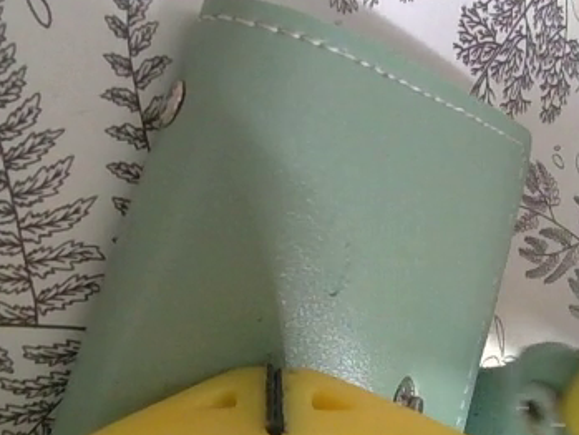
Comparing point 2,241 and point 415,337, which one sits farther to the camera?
point 415,337

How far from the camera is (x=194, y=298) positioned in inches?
3.46

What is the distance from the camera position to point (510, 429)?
0.412 feet

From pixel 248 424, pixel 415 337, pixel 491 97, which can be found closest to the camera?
pixel 248 424

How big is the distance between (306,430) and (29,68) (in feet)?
0.182

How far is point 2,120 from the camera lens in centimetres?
8.0

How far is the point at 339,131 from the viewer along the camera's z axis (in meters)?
0.092

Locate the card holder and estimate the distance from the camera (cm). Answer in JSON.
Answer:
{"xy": [304, 228], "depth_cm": 9.2}

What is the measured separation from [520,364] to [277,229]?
63 mm

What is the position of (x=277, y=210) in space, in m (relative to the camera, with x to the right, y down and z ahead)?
(-0.002, -0.001, 0.090)

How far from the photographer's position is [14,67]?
3.11 inches

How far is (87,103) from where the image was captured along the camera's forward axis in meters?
0.086

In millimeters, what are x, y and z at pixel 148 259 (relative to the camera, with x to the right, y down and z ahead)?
(-19, 6, 86)

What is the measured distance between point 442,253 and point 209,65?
1.97 inches

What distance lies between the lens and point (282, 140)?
8.8 cm

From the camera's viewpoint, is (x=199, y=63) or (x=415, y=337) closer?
(x=199, y=63)

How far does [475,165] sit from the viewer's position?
0.111 m

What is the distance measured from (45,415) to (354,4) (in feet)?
0.271
